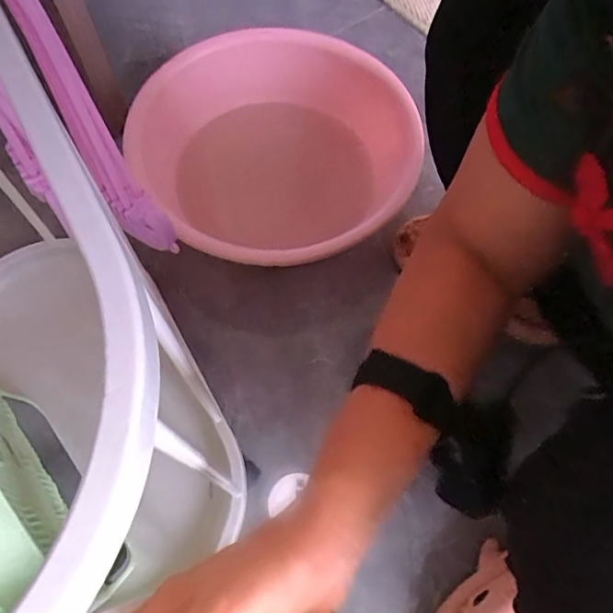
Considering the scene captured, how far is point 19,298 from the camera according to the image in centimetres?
62.5

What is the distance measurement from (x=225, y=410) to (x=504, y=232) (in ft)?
1.354

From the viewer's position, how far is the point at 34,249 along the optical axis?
0.632 metres

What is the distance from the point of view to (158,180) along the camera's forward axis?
2.501 ft

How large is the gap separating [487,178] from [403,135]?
0.433 m

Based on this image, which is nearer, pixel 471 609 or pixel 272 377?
pixel 471 609

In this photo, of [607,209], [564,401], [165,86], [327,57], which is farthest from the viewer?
[327,57]

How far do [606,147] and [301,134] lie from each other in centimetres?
64.9

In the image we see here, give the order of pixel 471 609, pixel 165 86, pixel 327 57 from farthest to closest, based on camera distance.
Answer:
pixel 327 57 → pixel 165 86 → pixel 471 609

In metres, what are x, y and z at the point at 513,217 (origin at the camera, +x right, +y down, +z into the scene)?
(0.125, -0.054, 0.317)

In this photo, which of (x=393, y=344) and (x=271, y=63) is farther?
(x=271, y=63)

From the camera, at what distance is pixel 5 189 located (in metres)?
0.550

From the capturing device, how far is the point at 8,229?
2.492ft

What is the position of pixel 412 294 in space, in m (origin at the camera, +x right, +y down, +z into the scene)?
(0.070, -0.008, 0.344)

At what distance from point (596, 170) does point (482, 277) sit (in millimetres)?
107

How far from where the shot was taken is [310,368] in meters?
0.645

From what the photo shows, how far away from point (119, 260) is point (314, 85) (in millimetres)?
697

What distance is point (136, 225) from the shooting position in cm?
49.8

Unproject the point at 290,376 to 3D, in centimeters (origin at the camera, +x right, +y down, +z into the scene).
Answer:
(-2.0, 8.7, 64.5)

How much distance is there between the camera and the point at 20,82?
0.713 ft

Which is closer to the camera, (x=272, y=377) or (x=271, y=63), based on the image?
(x=272, y=377)

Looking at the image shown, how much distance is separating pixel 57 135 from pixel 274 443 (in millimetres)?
463

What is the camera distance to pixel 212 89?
2.482ft
